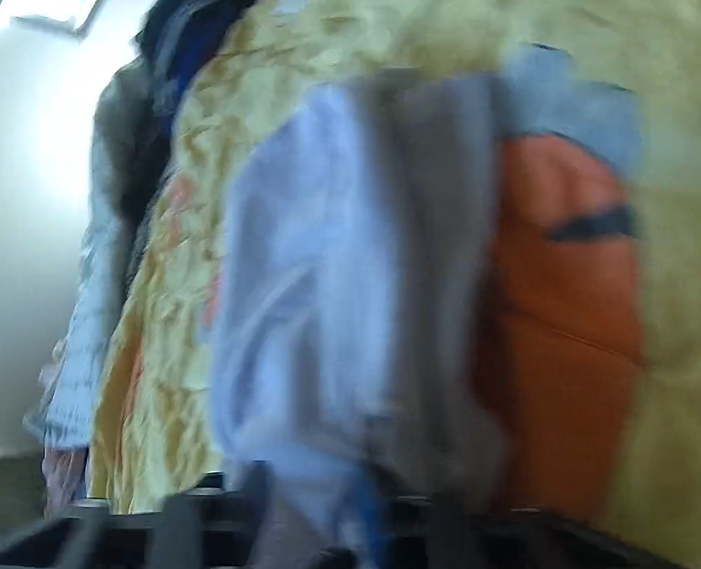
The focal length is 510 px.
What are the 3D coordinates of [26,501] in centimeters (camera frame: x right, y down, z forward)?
(-120.6, 77.1, 149.5)

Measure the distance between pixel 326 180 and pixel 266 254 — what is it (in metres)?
0.050

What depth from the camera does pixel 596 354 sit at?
0.118m

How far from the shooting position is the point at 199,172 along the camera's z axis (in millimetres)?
474

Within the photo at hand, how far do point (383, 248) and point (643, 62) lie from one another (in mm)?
101

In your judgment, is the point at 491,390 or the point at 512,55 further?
the point at 512,55

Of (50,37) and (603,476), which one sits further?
(50,37)

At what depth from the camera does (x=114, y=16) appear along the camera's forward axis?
1690 mm

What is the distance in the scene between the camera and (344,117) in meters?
0.203

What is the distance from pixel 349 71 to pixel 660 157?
20.7cm

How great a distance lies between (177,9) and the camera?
57.3 centimetres

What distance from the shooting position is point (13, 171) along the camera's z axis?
1644 mm

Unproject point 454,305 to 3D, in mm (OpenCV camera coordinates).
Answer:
(29, 5, 142)

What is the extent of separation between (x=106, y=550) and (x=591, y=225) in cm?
13.6

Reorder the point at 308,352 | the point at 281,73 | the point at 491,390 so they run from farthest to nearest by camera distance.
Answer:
the point at 281,73 → the point at 308,352 → the point at 491,390

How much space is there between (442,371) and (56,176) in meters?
2.033

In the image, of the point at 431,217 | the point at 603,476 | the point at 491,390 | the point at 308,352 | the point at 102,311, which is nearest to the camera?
the point at 603,476

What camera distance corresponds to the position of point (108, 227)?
3.084 feet

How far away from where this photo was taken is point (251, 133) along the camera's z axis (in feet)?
1.298

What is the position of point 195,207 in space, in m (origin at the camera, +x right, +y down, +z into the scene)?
(-0.147, -0.076, 0.472)

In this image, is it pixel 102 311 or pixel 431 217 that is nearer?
pixel 431 217

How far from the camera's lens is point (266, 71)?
15.75 inches

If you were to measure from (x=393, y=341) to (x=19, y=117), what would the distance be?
2069 millimetres
